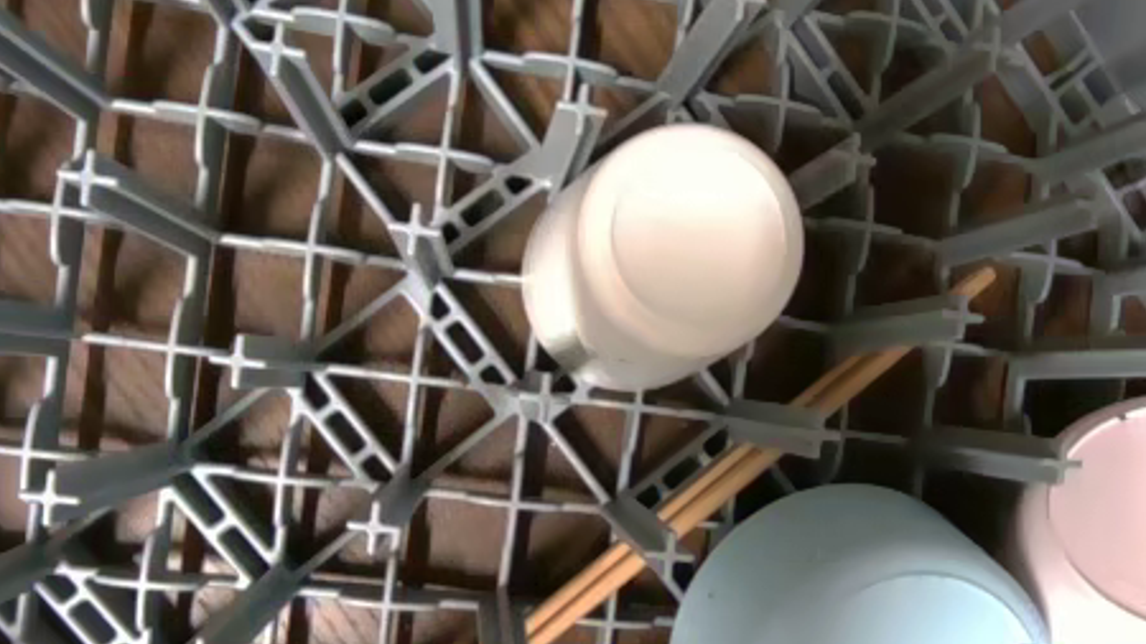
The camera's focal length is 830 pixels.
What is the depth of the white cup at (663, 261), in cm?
20.3
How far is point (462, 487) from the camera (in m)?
0.293
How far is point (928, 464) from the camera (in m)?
0.306
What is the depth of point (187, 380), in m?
0.271
